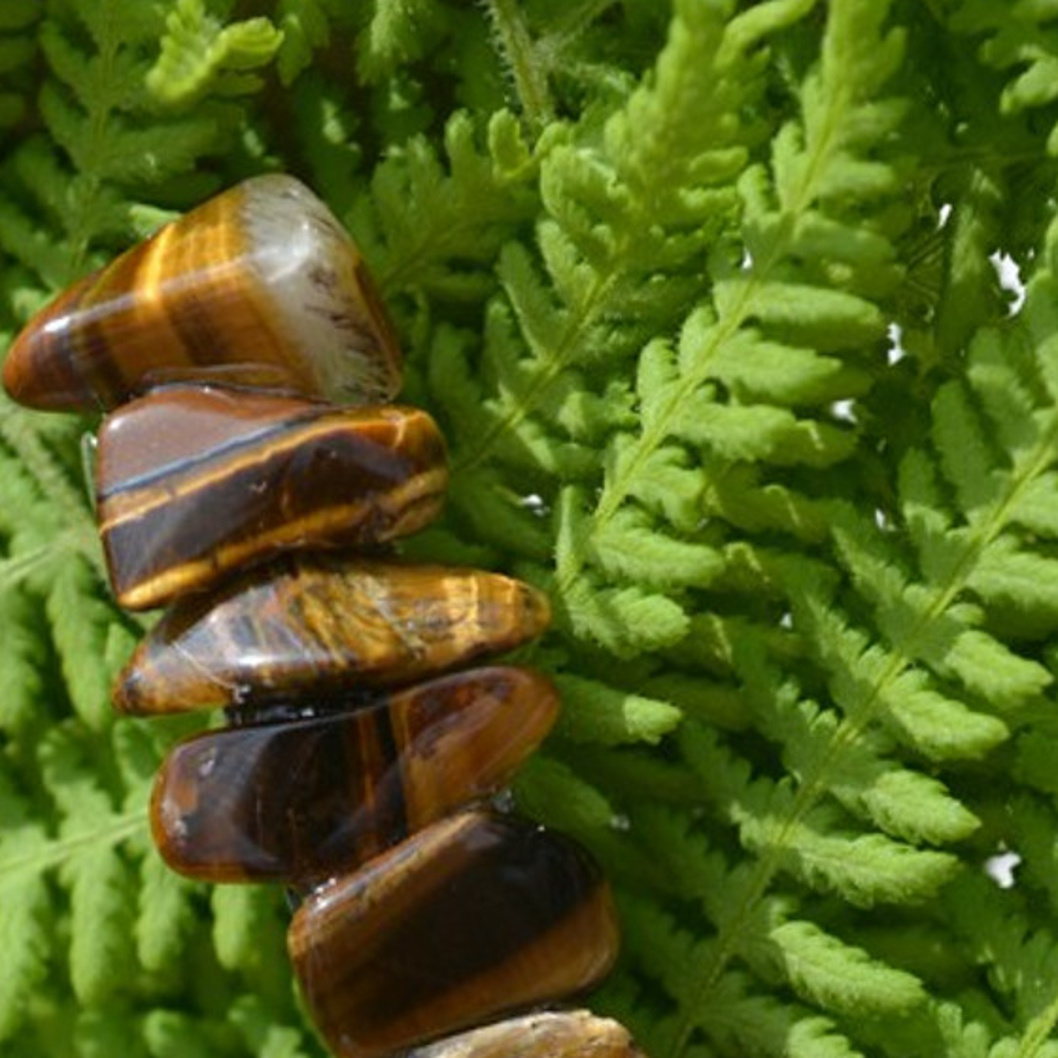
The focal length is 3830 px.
Tell me the distance from the camera to the banded brown stone at (341, 777). Give it in centimetres. Answer in JSON.
=> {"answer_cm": 19.9}
Determine whether the polished stone bead at (324, 635) is positioned at a distance of less than 10 cm from the camera. Answer in JSON.
=> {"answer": false}
Please report the distance between the lens and the stone hair clip at (463, 1049). Give it in centimetres. Answer in JSON.
=> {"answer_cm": 20.0}
Estimate the real-world distance between the polished stone bead at (324, 635) and the banded brown stone at (341, 777). Give it in centimetres. Answer in JSON.
=> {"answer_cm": 0.8}
what's the real distance the stone hair clip at (463, 1049) to the surface at (369, 350)
Give it in centimetres. Answer in JSON.
=> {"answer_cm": 3.7}
The surface at (494, 216) is how far from the camera, in centimetres? Answer in JSON.
=> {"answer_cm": 20.4}
How much distance lies between the surface at (314, 739) and the surface at (494, 216), point to point, in centimetres? Answer in JSON.
=> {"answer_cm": 3.0}
